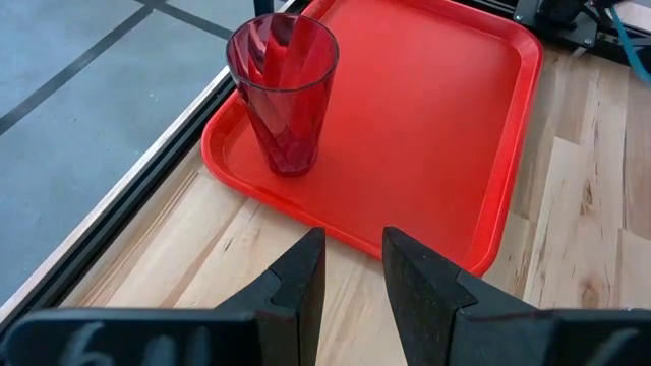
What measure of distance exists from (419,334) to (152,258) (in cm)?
33.0

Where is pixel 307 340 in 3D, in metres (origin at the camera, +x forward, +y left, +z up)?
(0.069, 0.004, -0.032)

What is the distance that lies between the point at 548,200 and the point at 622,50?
1.053 feet

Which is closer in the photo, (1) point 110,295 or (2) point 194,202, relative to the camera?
(1) point 110,295

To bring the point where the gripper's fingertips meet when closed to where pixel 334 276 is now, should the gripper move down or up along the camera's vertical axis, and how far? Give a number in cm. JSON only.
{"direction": "down", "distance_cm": 7.4}

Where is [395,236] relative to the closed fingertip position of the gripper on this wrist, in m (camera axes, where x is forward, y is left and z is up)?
(-0.012, -0.010, 0.004)

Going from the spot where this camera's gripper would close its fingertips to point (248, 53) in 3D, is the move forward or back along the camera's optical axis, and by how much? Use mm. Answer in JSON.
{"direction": "forward", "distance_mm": 173}

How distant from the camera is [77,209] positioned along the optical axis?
1214 millimetres

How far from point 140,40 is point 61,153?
0.713 metres

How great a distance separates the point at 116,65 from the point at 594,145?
73.56 inches

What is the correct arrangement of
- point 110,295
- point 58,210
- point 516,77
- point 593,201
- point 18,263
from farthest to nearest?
point 58,210
point 18,263
point 516,77
point 593,201
point 110,295

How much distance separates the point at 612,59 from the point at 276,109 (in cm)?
58.1

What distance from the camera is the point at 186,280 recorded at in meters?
0.327

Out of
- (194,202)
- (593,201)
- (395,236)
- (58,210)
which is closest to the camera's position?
(395,236)

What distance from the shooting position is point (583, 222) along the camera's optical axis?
1.272 feet

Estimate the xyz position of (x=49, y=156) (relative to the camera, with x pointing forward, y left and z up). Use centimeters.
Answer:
(131.9, 112.8, 12.2)

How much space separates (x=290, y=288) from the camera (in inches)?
2.57

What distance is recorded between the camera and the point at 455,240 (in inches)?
14.35

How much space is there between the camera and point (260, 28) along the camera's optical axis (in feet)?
0.921

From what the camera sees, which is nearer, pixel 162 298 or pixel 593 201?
pixel 162 298

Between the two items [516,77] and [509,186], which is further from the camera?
[516,77]

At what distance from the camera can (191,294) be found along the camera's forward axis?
0.321 metres

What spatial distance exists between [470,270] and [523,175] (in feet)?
0.543

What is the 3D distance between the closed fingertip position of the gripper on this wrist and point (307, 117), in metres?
0.200

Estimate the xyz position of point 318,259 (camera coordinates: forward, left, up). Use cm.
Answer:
(8.1, 0.2, -1.8)

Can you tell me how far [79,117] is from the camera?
141.7cm

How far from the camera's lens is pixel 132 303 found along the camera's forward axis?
0.313 m
